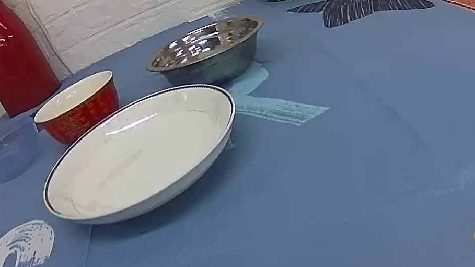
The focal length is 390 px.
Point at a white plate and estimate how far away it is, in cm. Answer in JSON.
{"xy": [153, 149], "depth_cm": 34.2}
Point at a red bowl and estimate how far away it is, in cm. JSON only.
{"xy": [92, 99], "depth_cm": 39.1}
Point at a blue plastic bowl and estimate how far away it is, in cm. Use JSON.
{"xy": [10, 153], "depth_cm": 42.7}
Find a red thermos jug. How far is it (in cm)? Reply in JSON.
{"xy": [10, 59], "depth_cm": 68.1}
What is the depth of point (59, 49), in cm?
78.5
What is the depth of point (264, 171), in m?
0.27
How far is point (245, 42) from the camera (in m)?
0.38
